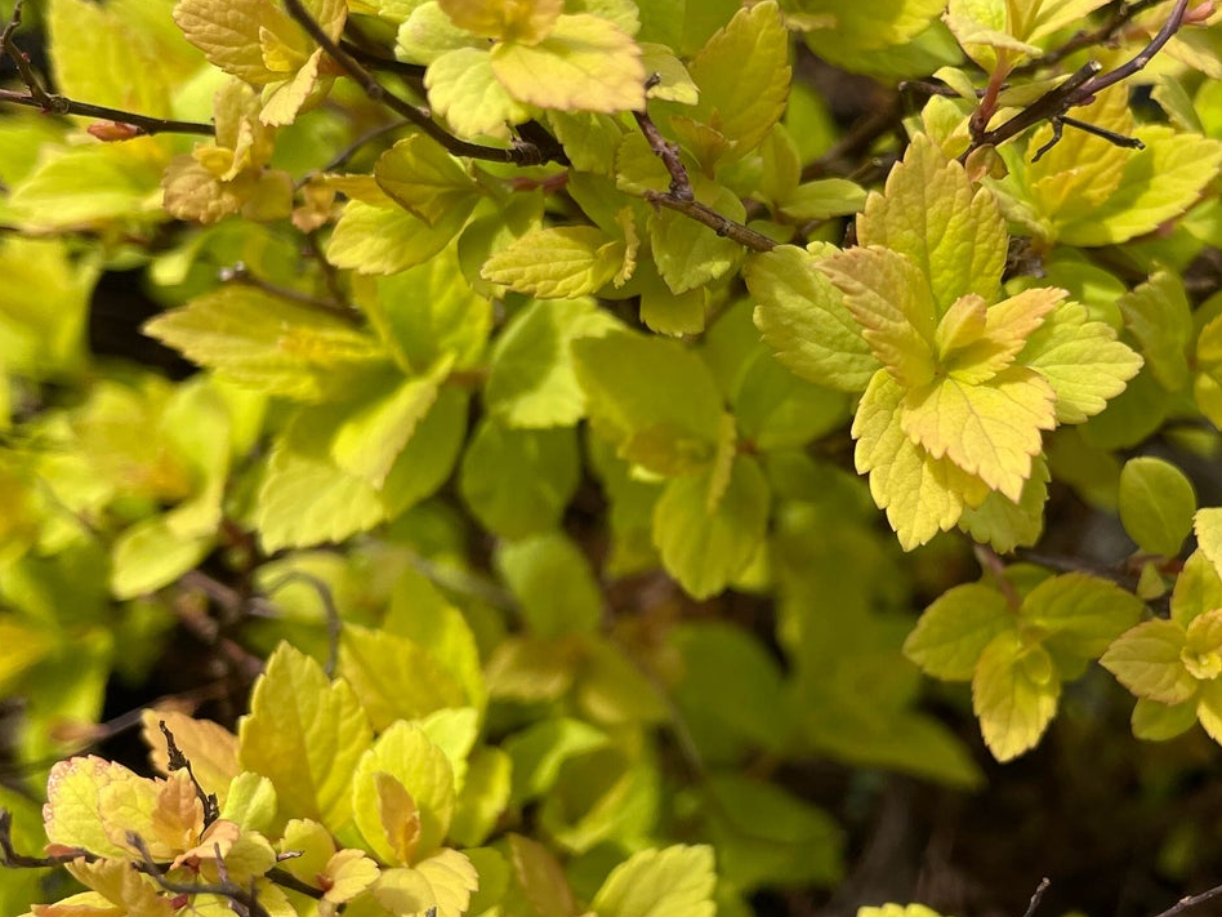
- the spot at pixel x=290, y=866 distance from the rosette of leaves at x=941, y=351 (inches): 4
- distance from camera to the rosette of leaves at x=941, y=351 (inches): 9
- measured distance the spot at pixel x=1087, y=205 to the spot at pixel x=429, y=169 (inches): 3
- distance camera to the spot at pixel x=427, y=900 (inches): 10
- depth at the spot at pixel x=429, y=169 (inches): 9
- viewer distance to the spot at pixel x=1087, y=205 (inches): 10
